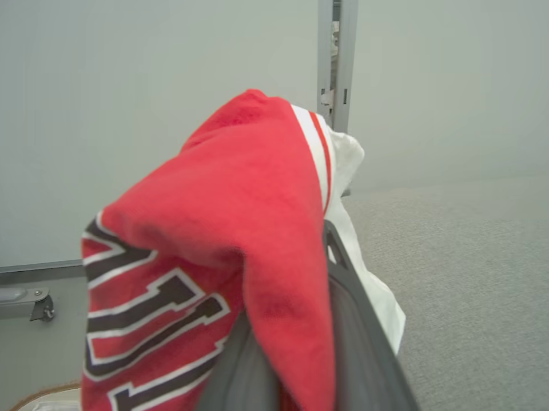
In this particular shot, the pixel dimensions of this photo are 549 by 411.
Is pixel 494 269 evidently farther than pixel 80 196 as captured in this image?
No

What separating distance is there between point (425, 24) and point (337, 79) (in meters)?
0.23

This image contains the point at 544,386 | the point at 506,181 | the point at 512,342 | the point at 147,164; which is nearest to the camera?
the point at 544,386

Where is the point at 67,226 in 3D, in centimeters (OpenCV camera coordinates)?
(-54.5, 5.5, 76.8)

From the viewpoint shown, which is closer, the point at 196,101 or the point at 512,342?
the point at 512,342

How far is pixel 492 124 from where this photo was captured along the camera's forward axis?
0.73 metres

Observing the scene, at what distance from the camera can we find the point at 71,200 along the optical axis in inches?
28.95

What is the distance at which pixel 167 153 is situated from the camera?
2.293ft

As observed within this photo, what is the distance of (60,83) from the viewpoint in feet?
1.99

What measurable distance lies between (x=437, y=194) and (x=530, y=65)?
0.56 m

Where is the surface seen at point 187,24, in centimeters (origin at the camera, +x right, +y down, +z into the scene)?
(-17.7, -36.9, 57.6)

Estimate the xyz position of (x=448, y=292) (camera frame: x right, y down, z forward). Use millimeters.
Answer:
(184, 93, 281)

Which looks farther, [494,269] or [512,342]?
[494,269]

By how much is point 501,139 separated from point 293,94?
0.63 metres

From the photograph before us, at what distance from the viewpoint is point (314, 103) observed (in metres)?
0.68

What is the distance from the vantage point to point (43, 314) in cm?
70.4

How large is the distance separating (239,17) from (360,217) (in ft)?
1.58

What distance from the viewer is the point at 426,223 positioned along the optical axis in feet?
1.28

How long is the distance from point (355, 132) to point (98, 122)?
24.06 inches

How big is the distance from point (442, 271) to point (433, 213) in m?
0.13

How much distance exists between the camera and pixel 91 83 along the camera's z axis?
61.2cm

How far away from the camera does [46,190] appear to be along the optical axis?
717 mm

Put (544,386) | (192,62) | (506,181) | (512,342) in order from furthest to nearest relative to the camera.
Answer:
1. (192,62)
2. (506,181)
3. (512,342)
4. (544,386)
